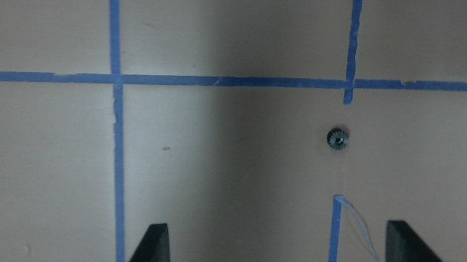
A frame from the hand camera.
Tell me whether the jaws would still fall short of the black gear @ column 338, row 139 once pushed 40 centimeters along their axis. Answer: no
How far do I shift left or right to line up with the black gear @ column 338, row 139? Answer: right 8.4 centimeters
